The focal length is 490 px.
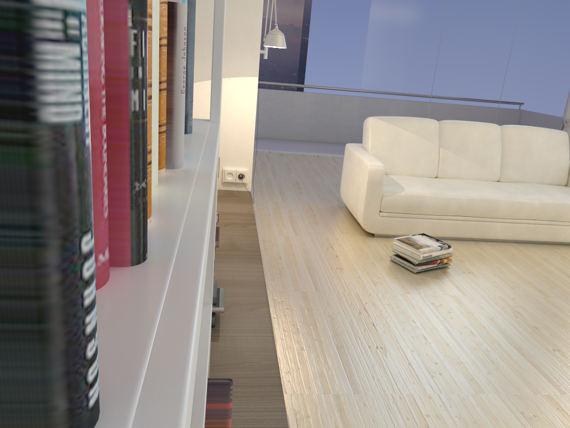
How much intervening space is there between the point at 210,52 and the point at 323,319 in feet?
7.54

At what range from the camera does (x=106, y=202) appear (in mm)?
317

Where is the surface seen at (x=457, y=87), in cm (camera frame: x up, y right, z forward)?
(172, 234, 670)

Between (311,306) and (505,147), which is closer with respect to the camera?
(311,306)

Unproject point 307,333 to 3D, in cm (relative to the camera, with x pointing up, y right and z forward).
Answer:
(-57, 11, 237)

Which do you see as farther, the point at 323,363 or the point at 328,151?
the point at 328,151

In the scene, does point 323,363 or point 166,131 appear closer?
point 166,131

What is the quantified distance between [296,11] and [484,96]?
730 centimetres

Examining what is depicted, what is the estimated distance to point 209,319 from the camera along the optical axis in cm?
120

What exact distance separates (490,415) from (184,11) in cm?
190

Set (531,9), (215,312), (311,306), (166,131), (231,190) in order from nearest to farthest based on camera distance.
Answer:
(166,131), (215,312), (311,306), (231,190), (531,9)

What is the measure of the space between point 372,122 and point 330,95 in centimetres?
361

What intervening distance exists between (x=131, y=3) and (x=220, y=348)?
1.73 meters

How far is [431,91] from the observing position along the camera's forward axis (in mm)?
6676

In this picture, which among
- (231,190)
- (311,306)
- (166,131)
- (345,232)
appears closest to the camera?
(166,131)

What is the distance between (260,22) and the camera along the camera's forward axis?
12.3ft

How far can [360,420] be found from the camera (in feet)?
5.99

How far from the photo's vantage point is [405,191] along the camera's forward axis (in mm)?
3723

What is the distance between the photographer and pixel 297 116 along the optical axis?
7.68 meters

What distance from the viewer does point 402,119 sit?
421cm

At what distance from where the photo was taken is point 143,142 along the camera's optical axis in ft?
1.12

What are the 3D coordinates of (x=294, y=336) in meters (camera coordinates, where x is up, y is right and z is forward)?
(-0.58, 0.04, 2.33)

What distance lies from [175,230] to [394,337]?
2.15 metres
